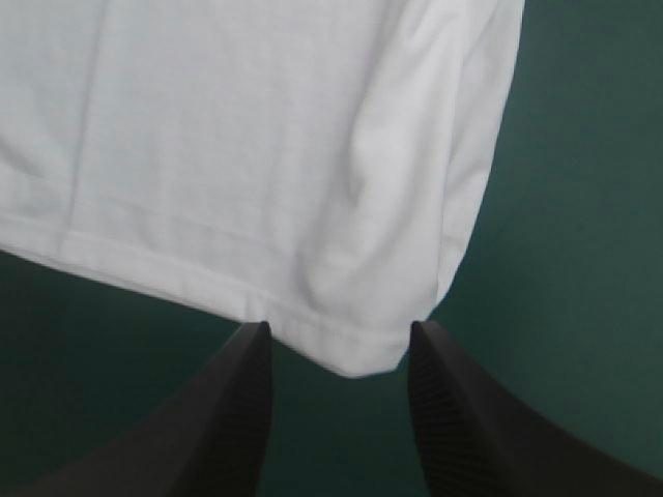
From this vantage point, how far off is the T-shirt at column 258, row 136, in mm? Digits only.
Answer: 279
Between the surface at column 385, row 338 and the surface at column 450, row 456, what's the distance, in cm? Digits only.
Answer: 17.2
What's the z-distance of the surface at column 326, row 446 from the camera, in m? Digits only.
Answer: 0.284
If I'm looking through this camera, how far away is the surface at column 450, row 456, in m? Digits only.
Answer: 0.087
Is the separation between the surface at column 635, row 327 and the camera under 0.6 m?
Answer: yes
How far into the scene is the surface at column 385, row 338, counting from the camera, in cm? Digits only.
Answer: 25.8
